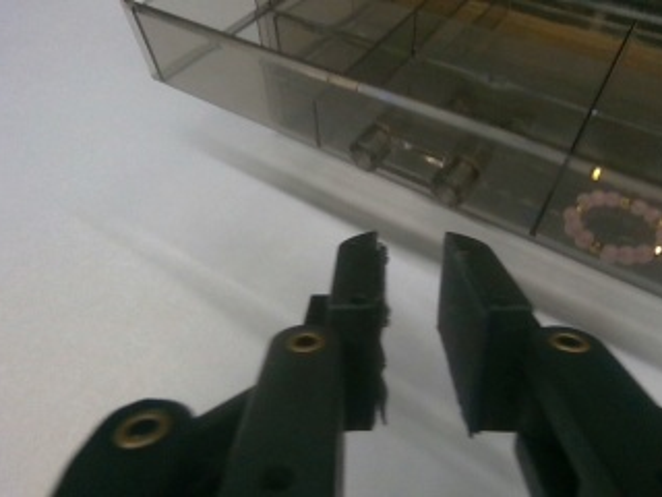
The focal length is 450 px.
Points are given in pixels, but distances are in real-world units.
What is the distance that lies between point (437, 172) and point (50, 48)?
337mm

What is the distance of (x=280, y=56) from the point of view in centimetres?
12.8

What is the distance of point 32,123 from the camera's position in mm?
280

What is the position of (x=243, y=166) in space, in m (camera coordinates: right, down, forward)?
(-0.047, -0.044, 0.247)

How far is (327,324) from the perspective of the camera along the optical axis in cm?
7.6

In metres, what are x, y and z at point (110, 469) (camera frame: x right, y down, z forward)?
(-0.026, 0.026, 0.055)

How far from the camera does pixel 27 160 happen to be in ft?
0.85

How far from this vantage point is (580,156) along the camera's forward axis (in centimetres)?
9.9

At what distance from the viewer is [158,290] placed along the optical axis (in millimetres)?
201

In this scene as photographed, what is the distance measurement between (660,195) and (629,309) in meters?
0.11

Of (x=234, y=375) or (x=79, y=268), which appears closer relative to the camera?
(x=234, y=375)

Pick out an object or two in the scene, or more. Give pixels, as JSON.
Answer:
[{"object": "pink bead bracelet", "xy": [617, 226]}]

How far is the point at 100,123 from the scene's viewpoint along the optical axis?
27.7 centimetres

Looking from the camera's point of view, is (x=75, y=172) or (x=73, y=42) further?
(x=73, y=42)

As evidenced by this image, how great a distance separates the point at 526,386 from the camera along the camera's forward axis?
7.3 cm

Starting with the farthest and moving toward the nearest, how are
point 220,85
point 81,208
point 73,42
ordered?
1. point 73,42
2. point 81,208
3. point 220,85

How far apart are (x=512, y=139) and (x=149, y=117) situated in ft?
0.78

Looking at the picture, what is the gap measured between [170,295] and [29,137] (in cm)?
15.2
